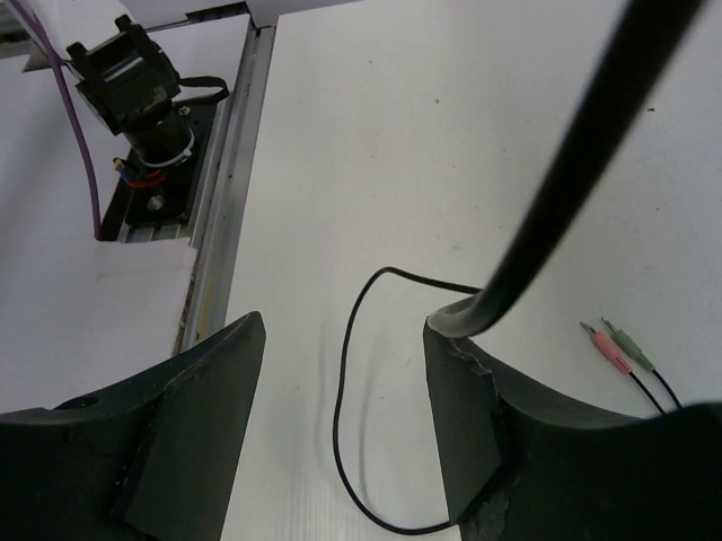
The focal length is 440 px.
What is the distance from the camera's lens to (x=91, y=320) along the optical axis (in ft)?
1.34

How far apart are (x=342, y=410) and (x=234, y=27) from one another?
597 millimetres

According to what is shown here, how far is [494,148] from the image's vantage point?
438 millimetres

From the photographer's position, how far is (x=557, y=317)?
33.6 centimetres

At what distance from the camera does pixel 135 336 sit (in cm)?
38.9

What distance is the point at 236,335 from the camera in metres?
0.12

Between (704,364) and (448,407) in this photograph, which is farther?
(704,364)

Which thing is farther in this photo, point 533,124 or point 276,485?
point 533,124

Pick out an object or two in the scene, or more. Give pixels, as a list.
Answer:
- thin looping cord (340,395)

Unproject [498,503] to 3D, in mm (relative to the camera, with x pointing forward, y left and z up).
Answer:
(75, -23, -39)

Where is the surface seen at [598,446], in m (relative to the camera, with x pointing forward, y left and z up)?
(0.045, -0.025, -0.018)

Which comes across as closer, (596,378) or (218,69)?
(596,378)

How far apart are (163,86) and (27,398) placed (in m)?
0.31

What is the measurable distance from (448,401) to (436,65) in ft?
1.66

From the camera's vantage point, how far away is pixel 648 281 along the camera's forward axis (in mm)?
338

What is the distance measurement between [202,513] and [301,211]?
362 millimetres

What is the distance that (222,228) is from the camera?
0.46m

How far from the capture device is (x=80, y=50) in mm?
364
